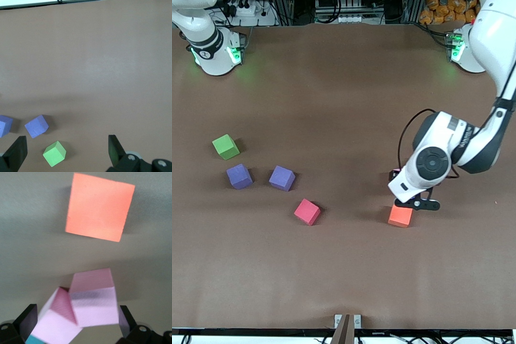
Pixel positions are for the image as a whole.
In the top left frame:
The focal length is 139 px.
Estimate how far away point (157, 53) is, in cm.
54.1
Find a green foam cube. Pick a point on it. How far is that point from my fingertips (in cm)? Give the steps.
Where the fingertips would meet: at (68, 137), depth ≈ 16.4 cm
Green foam cube: at (54, 153), depth ≈ 51.8 cm
Forward = object depth - fingertip depth = 51.8 - 16.4 = 35.4 cm
Right of the fingertips ≈ -7.4 cm
Down from the fingertips ≈ 19.0 cm
Distance = sqrt(forward^2 + right^2 + down^2) = sqrt(35.4^2 + (-7.4)^2 + 19.0^2) = 40.9 cm
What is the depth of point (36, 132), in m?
0.521
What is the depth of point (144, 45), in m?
0.543
